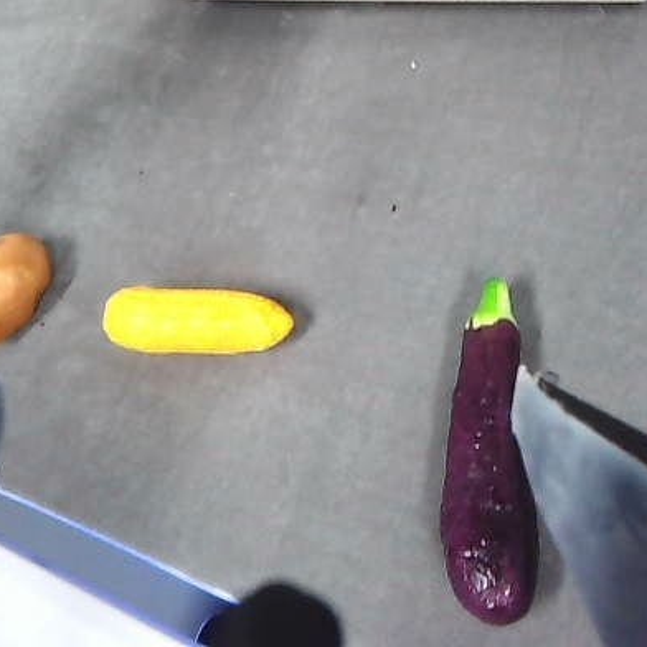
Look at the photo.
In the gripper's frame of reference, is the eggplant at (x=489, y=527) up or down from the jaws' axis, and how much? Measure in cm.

17.7 cm down

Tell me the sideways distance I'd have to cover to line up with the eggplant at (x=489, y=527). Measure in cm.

10.4 cm right

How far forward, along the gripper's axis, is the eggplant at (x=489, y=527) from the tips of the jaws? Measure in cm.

16.4 cm

